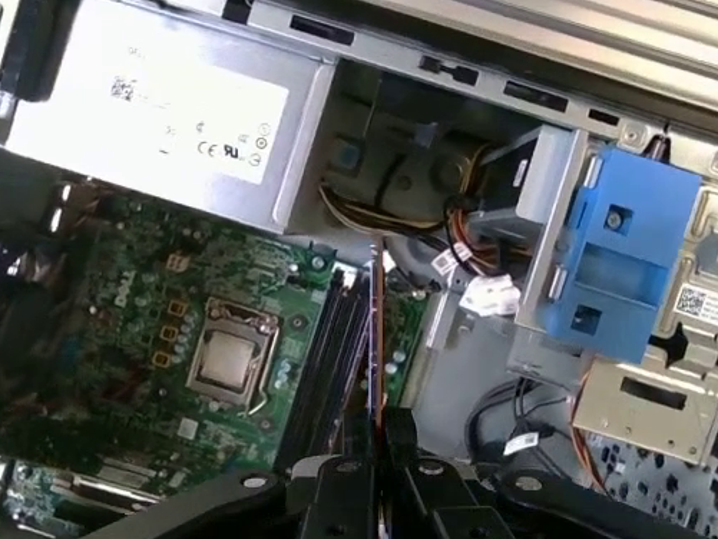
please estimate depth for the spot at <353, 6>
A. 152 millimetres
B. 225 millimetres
B.

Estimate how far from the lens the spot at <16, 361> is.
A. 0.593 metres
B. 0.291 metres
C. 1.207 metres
B.

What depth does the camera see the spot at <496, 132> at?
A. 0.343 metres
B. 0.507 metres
A.

